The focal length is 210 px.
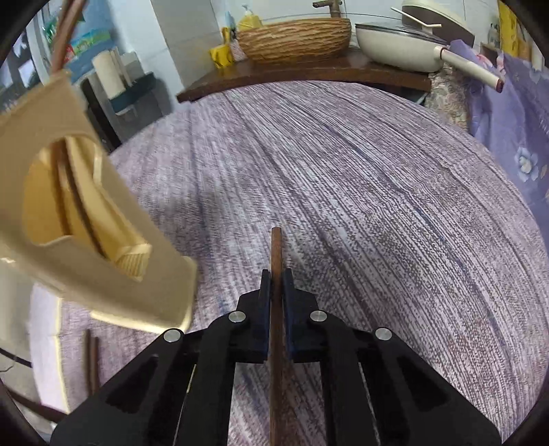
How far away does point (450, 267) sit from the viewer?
0.11 meters

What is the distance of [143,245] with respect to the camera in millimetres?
97

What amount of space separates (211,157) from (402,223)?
210 mm

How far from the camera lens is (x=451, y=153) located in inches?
6.73

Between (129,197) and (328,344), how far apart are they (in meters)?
0.11

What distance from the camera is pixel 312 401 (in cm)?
8.4

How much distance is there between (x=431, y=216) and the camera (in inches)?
5.33

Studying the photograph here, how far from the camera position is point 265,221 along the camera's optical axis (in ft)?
0.53

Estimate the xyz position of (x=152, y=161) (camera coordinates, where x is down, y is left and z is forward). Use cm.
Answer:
(-9.0, 18.4, 26.9)

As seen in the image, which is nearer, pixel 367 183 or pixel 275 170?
pixel 367 183

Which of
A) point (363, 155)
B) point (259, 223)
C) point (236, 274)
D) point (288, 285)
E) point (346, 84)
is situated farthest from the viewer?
point (346, 84)

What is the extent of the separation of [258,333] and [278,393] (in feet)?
0.17

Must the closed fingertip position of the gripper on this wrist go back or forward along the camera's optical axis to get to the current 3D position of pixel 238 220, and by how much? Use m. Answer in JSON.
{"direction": "forward", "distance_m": 0.040}

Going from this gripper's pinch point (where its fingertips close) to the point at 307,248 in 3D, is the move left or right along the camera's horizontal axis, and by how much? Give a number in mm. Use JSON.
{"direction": "right", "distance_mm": 21}

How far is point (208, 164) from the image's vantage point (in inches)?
8.95

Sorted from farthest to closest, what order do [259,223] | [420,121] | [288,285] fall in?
[420,121] > [259,223] > [288,285]

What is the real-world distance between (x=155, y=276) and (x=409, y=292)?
15.2cm

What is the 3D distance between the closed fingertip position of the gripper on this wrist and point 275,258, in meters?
0.01

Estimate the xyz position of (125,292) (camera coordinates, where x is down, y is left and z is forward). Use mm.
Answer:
(33, 70, 76)

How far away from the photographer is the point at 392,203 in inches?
5.85

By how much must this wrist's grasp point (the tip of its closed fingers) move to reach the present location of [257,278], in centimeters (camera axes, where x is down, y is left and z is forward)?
(0.1, 1.3, 0.7)

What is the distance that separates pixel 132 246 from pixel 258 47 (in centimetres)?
61.7

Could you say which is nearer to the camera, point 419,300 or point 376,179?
point 419,300

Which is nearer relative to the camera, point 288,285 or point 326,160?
point 288,285

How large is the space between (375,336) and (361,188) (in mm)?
128

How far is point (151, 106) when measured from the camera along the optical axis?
24.56 inches

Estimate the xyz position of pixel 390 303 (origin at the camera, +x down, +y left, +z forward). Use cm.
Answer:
(5.0, -7.1, 10.8)
